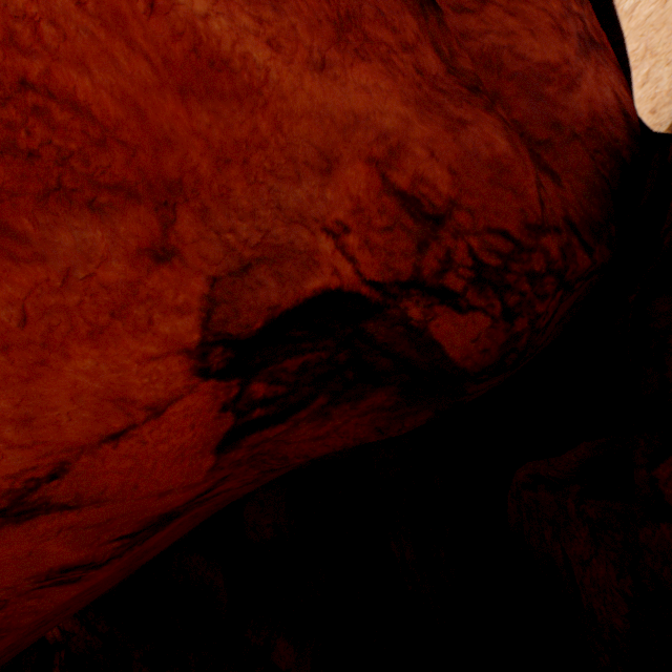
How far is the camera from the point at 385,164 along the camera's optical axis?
2.42 m

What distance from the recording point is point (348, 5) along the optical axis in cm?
201

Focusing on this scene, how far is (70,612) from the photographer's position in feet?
14.3

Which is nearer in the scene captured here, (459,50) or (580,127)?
(459,50)

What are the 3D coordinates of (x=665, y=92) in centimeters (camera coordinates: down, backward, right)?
(-291, -402, 394)

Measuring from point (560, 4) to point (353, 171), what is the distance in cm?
356

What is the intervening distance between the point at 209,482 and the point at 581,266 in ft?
14.8

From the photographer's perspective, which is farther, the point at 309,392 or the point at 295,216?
the point at 309,392

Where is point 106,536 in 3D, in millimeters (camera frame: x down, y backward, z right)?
(1814, -3047, -2080)

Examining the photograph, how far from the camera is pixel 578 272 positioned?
3.69 metres

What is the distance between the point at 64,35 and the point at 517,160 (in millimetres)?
3164

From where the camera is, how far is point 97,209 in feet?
5.10

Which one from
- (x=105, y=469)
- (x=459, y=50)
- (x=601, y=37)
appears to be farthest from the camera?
(x=601, y=37)

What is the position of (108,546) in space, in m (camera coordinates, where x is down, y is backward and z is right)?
(1.98, -3.16, -2.14)

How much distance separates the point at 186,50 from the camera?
147 cm

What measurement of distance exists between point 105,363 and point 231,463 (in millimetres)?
1761

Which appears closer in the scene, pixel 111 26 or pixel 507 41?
pixel 111 26

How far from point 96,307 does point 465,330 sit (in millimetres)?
3217

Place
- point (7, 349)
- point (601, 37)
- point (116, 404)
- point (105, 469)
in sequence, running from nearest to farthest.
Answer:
point (7, 349) → point (116, 404) → point (105, 469) → point (601, 37)

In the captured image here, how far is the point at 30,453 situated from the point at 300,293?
1958mm

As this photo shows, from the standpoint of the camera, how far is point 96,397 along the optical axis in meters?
2.07

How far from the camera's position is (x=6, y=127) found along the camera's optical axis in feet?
4.13

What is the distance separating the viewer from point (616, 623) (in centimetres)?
453
